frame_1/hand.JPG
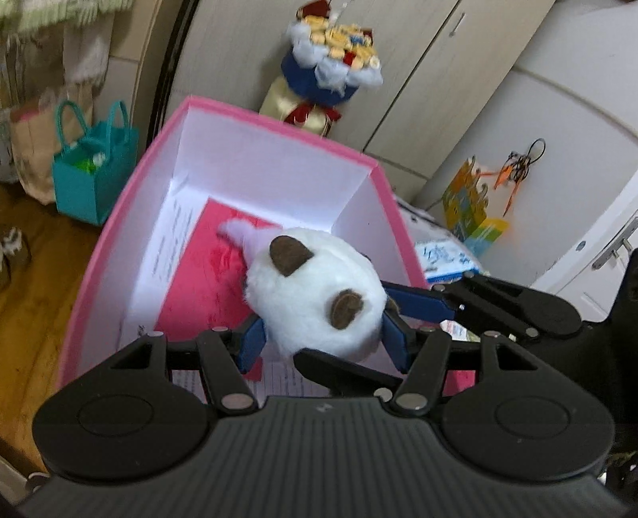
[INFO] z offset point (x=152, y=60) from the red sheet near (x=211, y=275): 548 mm
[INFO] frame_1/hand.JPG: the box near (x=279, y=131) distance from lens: 267 mm
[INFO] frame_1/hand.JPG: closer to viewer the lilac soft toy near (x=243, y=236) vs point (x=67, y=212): The lilac soft toy near (x=243, y=236)
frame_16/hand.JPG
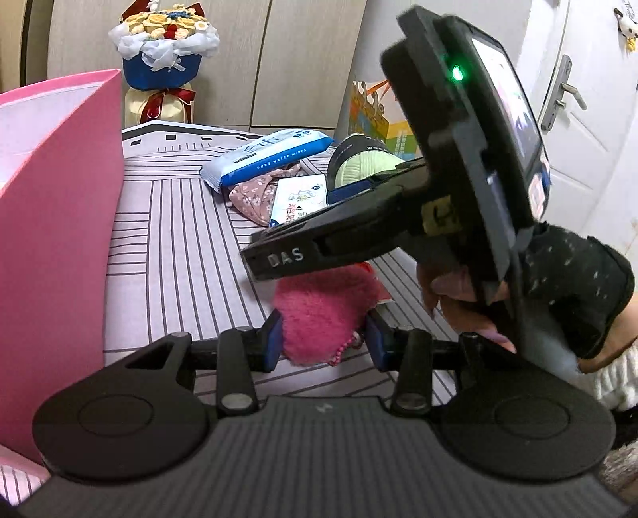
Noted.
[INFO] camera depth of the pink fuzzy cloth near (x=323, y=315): 137 mm
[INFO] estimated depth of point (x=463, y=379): 76 mm
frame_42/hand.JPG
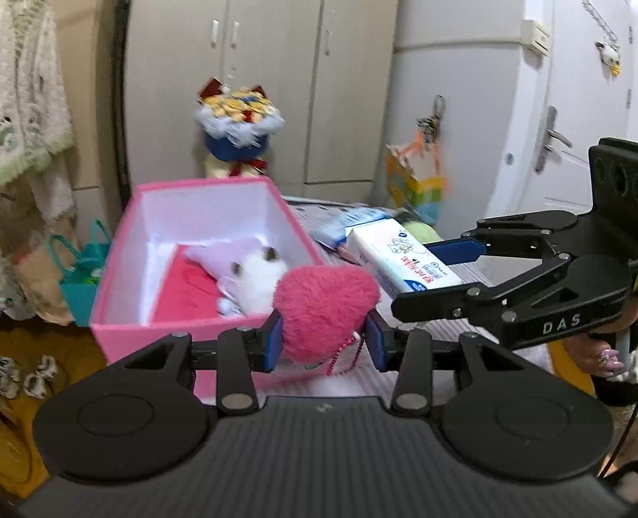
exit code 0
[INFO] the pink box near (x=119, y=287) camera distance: 244 mm
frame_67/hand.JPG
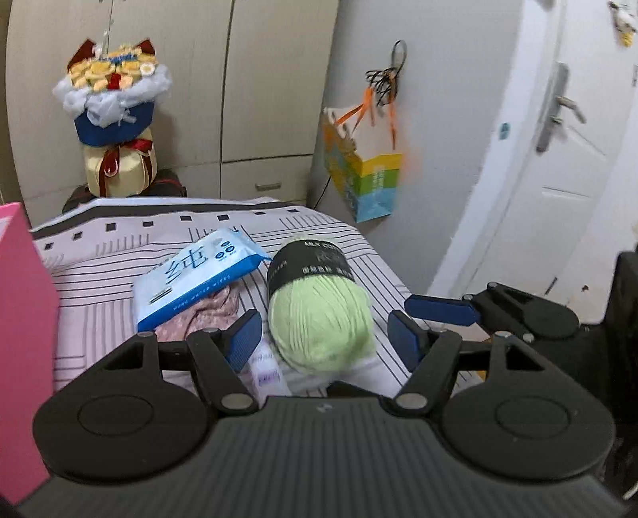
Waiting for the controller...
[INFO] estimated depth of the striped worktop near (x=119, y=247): 295 mm
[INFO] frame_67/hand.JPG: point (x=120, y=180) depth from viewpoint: 565 mm
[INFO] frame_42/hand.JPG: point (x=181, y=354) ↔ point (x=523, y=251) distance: 212 mm
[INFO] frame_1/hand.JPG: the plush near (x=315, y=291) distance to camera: 126 mm
